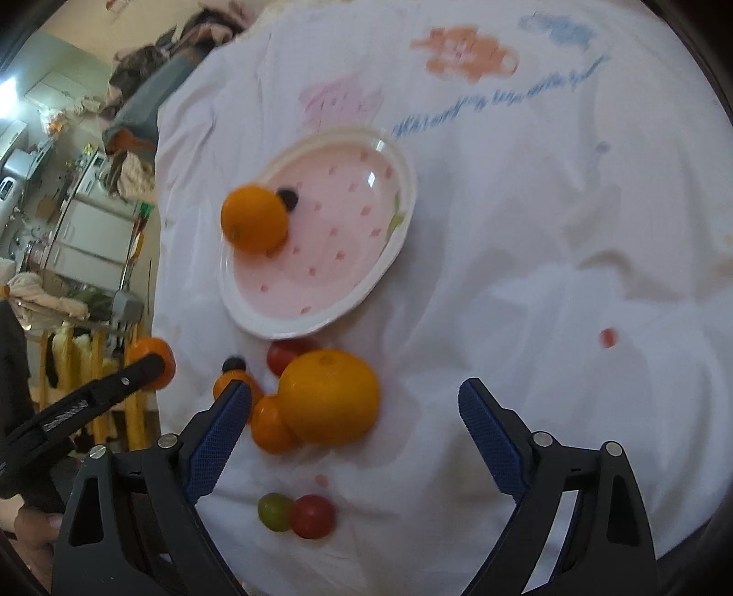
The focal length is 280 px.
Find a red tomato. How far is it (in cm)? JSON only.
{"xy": [283, 350], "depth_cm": 19.7}
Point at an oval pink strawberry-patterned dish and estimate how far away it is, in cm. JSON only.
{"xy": [355, 183], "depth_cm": 22.6}
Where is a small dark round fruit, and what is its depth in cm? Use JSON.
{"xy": [288, 197], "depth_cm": 24.2}
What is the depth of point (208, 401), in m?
0.23
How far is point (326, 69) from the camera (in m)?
0.29
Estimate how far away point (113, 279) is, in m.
1.72
